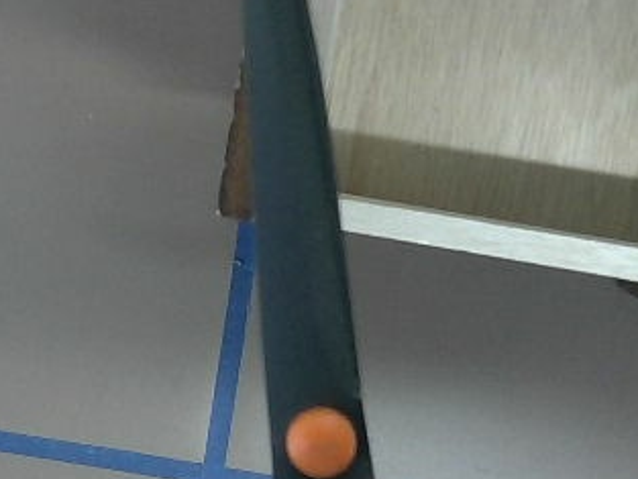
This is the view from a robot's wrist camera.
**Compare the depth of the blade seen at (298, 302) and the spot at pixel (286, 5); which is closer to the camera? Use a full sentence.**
The nearer to the camera, of the blade seen at (298, 302) and the spot at pixel (286, 5), is the blade seen at (298, 302).

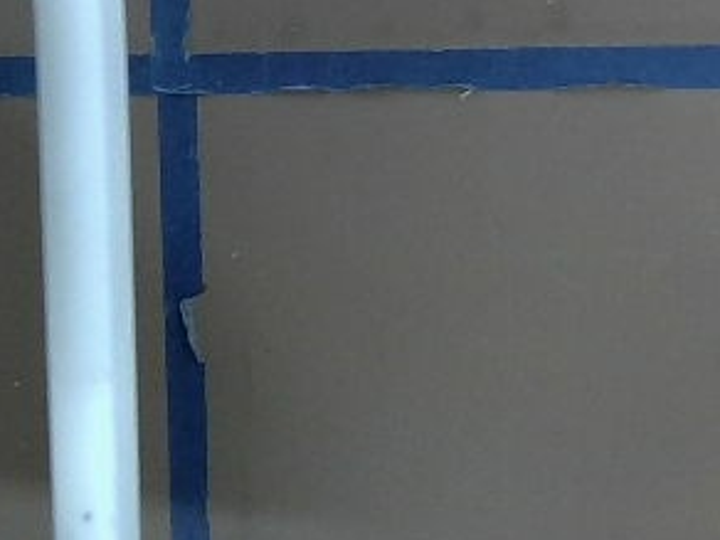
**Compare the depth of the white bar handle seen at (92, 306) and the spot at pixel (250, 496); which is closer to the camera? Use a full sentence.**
The nearer to the camera, of the white bar handle seen at (92, 306) and the spot at pixel (250, 496), is the white bar handle seen at (92, 306).

